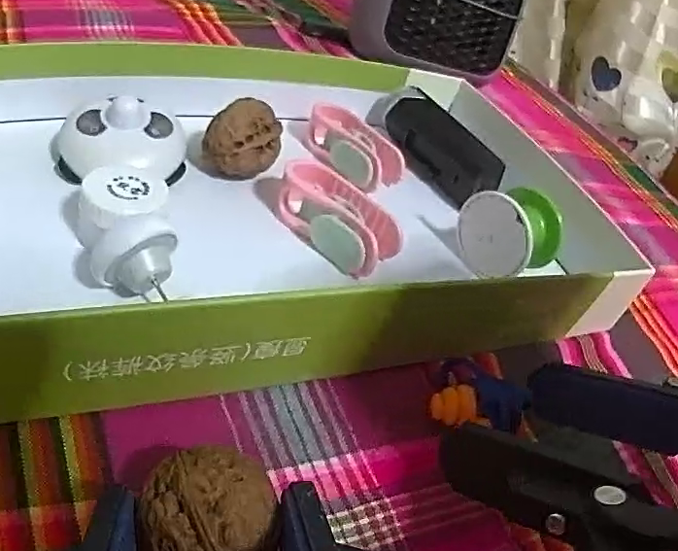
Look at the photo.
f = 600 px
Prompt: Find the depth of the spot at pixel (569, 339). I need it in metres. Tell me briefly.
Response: The depth is 0.225 m.

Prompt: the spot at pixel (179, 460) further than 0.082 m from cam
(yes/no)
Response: Yes.

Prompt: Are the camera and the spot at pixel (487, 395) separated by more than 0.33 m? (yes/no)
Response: No.

